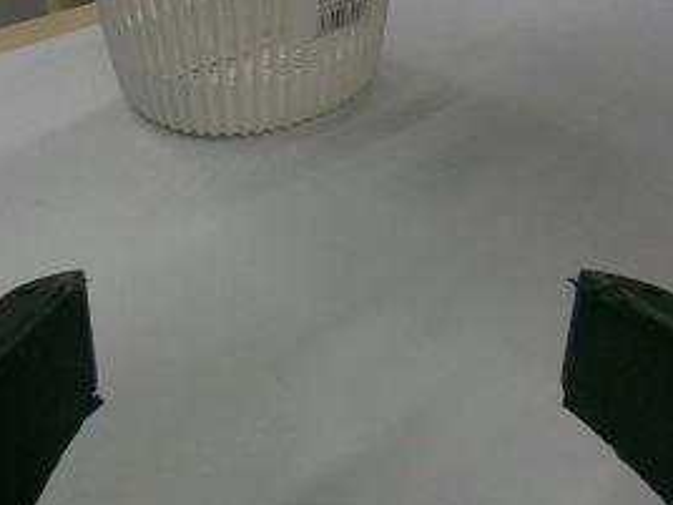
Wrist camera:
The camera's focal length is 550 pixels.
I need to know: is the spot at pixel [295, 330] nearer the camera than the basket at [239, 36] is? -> yep
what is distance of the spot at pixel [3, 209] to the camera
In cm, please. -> ~22.8 cm
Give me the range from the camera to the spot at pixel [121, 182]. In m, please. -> ~0.246 m
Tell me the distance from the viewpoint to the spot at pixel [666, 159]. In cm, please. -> ~27.7 cm
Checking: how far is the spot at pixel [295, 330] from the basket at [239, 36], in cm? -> ~13.1 cm
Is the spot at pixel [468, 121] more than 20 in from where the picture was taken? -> nope
